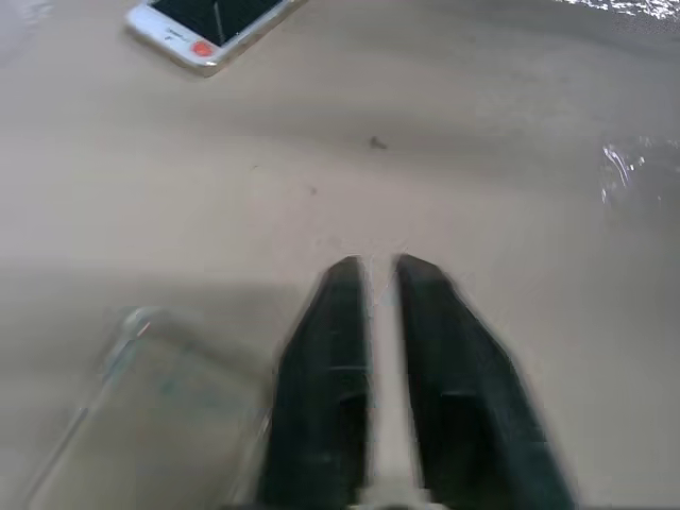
Along the viewing direction, how far away is pixel <136, 360>?
1: 267 mm 2: 130 mm
2: 130 mm
Determine whether pixel <389, 159> is positioned farther from the camera than pixel <264, 249>.
1: No 2: Yes
2: Yes
What's the distance to pixel <334, 165> from the camera position?
1: 382 mm 2: 170 mm 3: 573 mm 4: 255 mm
2: 170 mm
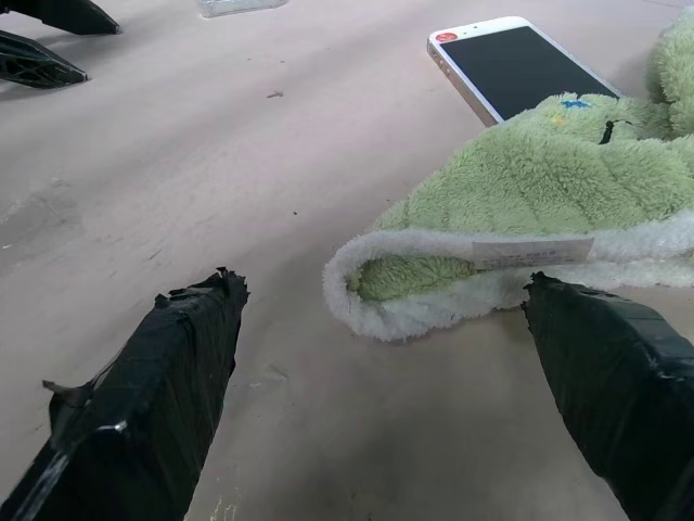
Along the viewing direction, how far away is pixel <376, 245>?
1: 166 mm 2: 109 mm
2: 109 mm
Determine whether pixel <632, 208> is positioned farther from the camera than pixel <475, 86>.
1: No 2: Yes
1: No
What's the distance to pixel <367, 169> from the camera position?
1: 76 mm 2: 162 mm
2: 162 mm
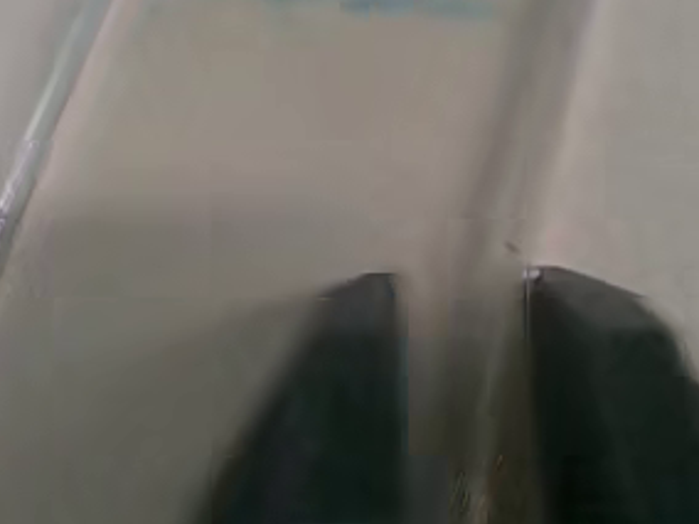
Along the viewing direction, how far away is pixel <468, 517>?
1: 46 mm 2: 93 mm
2: 93 mm
What's the distance to pixel <646, 79> from the camera position?
1: 109 mm 2: 54 mm 3: 27 mm 4: 13 mm
1: 109 mm
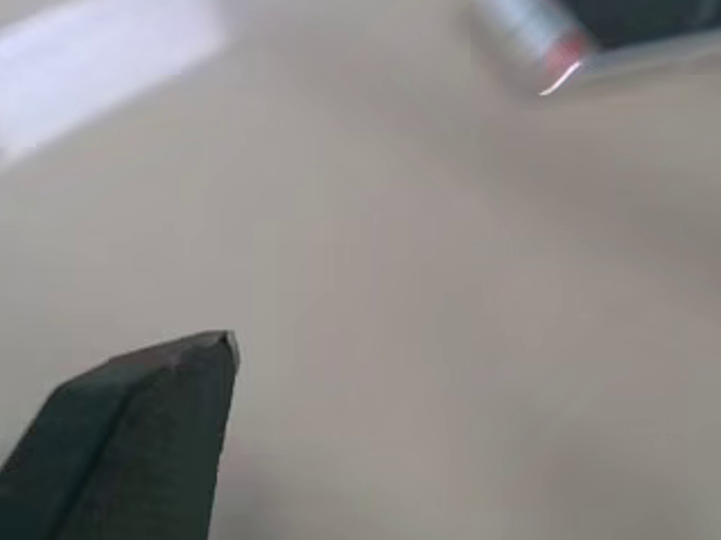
Along the viewing direction, how far away is pixel <3, 150>?
1: 437 mm 2: 224 mm
2: 224 mm
What's the distance to pixel <579, 98> from the camera position?
1: 360 mm 2: 886 mm 3: 565 mm 4: 230 mm
4: 230 mm
